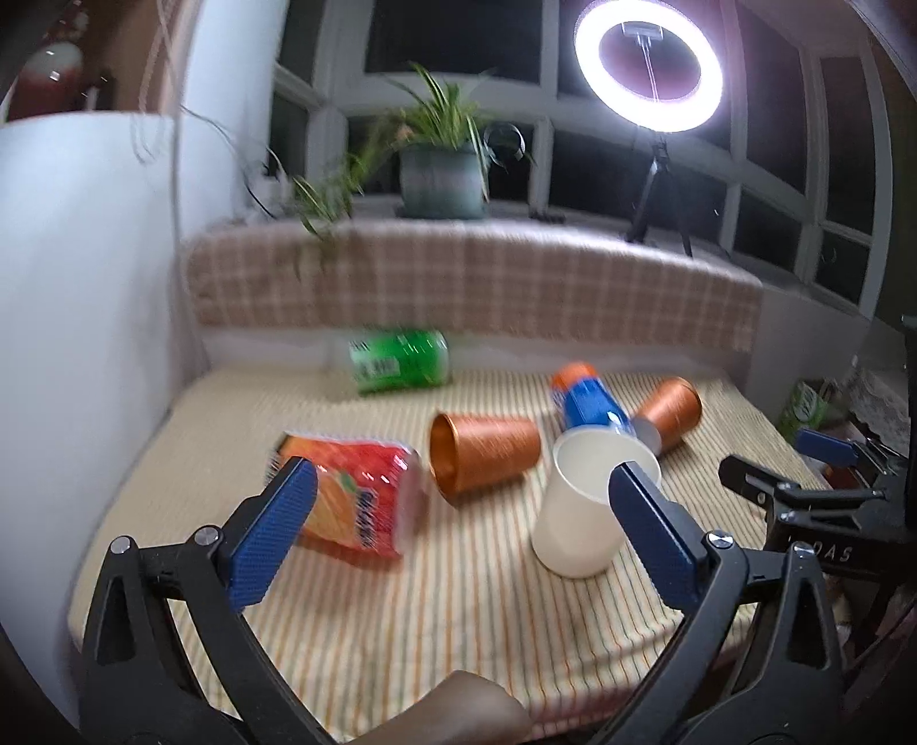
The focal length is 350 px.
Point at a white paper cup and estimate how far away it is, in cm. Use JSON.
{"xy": [577, 534], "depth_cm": 19.9}
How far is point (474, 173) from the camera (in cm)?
47.8
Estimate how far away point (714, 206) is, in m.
1.125
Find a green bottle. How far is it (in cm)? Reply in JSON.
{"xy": [408, 358], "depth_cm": 42.2}
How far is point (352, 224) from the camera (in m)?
0.423
